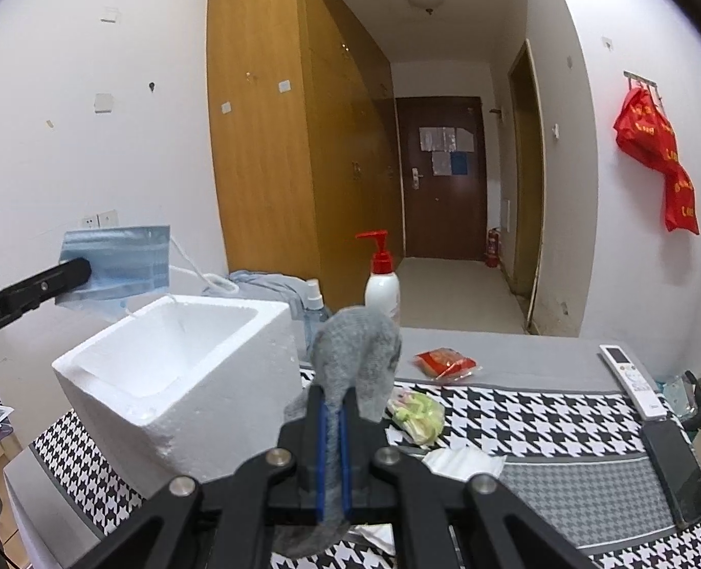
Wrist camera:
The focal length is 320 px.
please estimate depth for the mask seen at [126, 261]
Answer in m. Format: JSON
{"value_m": 0.174}

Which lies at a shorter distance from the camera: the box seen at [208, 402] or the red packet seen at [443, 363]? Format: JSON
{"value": "box"}

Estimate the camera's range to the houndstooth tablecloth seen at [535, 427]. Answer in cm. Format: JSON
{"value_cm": 29.8}

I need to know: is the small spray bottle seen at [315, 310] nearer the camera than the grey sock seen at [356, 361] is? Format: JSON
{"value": false}

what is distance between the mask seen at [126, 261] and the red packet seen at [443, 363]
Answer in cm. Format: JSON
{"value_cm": 39.1}

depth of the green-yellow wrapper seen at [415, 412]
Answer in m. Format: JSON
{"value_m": 0.319}

